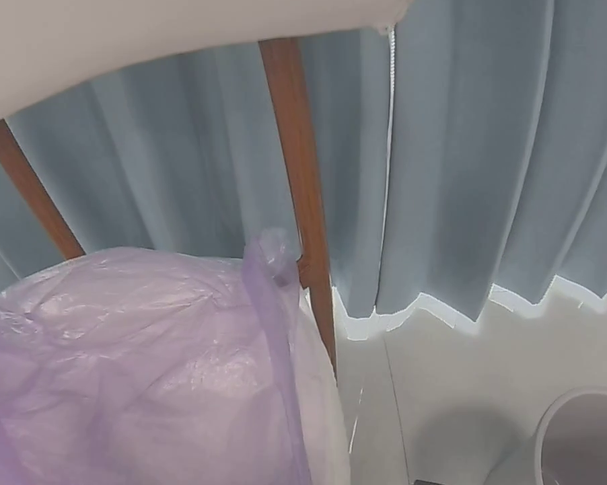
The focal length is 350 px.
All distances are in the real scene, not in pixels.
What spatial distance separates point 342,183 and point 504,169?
0.258m

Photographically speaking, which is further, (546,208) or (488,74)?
(546,208)

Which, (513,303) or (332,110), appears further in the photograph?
(513,303)

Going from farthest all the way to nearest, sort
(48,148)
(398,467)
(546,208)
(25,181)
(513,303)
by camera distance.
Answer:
(513,303) → (546,208) → (398,467) → (48,148) → (25,181)

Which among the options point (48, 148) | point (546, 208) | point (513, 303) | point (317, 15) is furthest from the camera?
point (513, 303)

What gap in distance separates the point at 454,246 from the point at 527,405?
347mm

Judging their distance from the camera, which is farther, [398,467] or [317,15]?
[398,467]

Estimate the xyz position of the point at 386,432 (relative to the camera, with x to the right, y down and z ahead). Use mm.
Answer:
(163, 337, 575)

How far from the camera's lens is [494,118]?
0.511 meters

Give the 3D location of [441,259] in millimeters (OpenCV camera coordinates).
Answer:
(285, 27, 719)

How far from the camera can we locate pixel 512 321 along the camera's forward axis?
0.748 m

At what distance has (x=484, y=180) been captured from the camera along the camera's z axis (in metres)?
0.574

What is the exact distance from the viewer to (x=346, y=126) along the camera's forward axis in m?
0.508

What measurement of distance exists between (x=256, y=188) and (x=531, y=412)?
0.663m

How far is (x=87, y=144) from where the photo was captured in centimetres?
50.0

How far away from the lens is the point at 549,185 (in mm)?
598

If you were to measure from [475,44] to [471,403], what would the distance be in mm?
604

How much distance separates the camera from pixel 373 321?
0.773 metres

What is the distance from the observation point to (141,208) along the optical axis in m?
0.615

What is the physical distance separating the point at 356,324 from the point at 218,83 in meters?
0.560

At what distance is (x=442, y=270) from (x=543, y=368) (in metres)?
0.305

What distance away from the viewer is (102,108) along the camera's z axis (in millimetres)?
486

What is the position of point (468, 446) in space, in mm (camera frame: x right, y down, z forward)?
(314, 349, 544)
